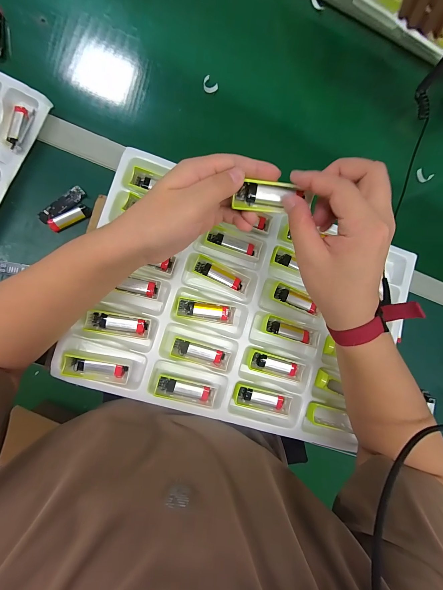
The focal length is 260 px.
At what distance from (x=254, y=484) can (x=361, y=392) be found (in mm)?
148

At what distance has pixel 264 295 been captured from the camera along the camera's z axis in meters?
0.383

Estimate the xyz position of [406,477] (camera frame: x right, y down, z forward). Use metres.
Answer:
(0.191, 0.189, 0.263)

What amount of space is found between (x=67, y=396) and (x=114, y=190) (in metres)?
1.136

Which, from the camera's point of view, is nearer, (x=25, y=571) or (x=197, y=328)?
(x=25, y=571)

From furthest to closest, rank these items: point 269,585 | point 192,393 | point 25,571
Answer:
point 192,393
point 269,585
point 25,571

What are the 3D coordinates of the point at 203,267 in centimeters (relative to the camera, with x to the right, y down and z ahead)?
(-2.5, -3.8, 35.2)

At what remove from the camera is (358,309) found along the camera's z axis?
221 millimetres

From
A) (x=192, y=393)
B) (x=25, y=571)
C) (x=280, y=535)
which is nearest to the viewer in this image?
(x=25, y=571)

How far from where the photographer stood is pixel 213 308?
0.349 meters

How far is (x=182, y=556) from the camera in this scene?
178mm

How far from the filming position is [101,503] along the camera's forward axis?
19.0 centimetres

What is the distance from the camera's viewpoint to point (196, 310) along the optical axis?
0.345m

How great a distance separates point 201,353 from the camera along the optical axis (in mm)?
342

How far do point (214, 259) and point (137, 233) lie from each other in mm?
151

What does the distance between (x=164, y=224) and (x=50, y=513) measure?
0.217m

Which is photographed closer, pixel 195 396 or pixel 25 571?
pixel 25 571

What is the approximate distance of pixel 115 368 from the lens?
1.065ft

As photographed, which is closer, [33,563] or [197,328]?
[33,563]

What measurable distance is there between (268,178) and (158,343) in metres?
0.233

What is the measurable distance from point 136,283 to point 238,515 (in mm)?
267

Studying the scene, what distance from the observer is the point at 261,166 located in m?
0.230

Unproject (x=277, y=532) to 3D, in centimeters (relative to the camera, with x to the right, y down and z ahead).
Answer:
(4.7, 20.0, 21.5)
